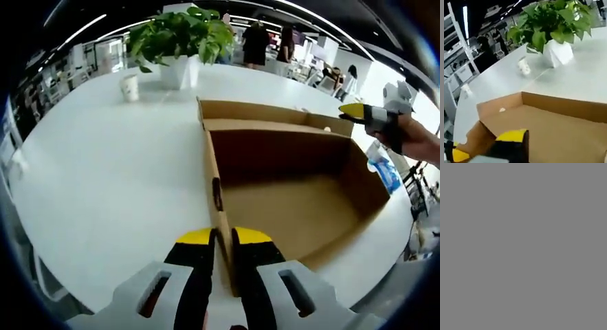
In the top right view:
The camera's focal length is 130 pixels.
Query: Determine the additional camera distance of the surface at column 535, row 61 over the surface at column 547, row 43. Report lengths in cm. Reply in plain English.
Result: Around 29.3 centimeters, I think.
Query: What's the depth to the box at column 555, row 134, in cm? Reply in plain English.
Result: Estimated at 20.4 centimeters.
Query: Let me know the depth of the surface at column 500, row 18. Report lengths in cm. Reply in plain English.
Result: About 584.5 centimeters.
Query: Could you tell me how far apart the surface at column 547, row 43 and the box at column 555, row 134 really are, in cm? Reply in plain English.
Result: Just about 37.9 centimeters.
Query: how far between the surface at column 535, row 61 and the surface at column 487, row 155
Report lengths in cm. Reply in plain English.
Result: I get 73.5 centimeters.
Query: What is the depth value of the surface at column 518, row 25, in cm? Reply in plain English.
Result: It's about 41.5 centimeters away.
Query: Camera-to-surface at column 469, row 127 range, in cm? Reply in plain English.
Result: I'd say 53.2 centimeters.
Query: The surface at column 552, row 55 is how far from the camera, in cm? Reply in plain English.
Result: 52.9 centimeters or so.
